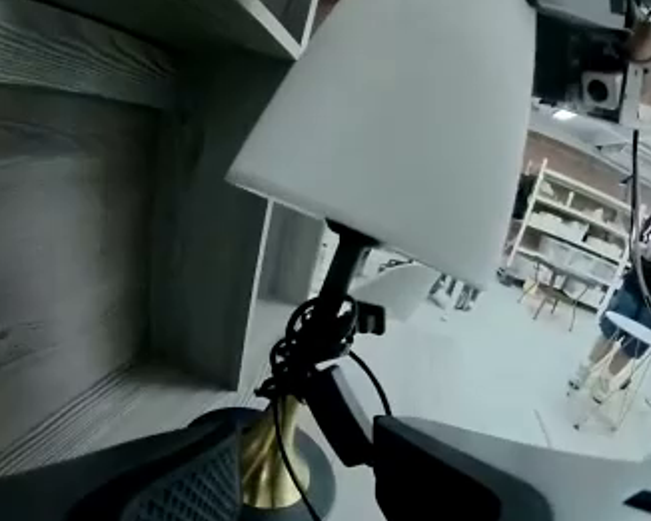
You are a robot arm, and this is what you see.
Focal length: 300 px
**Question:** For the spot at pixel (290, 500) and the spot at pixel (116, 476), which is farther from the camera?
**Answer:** The spot at pixel (290, 500) is further.

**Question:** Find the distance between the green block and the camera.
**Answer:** I can't spot any green block.

